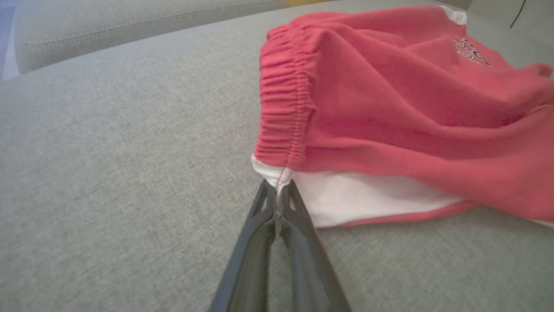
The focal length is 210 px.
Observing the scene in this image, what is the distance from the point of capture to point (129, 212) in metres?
0.100

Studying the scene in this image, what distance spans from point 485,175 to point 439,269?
5.1 cm

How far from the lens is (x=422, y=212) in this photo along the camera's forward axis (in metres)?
0.107

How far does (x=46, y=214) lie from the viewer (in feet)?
0.315

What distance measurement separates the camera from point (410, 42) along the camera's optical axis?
16.9 centimetres

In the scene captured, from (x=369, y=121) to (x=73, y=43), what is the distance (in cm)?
45.7

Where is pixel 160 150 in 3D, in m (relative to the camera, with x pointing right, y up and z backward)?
(-0.068, 0.009, -0.122)

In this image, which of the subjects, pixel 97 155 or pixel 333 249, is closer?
pixel 333 249

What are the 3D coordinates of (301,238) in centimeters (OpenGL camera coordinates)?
(0.8, -2.5, -7.2)

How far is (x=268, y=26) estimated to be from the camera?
0.812ft

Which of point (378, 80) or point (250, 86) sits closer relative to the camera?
point (378, 80)

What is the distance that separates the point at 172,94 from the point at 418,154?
16.2 centimetres

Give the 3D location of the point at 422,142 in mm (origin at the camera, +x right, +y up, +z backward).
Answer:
(75, 12, -109)

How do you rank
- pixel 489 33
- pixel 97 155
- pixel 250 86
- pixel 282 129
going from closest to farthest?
pixel 282 129 → pixel 97 155 → pixel 250 86 → pixel 489 33

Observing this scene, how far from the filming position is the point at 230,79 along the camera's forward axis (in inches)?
6.65

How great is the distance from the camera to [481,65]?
0.188 metres

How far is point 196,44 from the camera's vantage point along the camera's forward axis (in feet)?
0.685

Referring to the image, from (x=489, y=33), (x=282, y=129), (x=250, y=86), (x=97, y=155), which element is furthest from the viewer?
(x=489, y=33)

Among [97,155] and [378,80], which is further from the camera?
[97,155]

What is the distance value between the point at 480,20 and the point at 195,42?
0.505 m

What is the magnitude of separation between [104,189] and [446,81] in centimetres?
18.4

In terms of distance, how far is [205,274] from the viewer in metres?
0.088

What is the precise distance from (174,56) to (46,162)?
5.15 inches
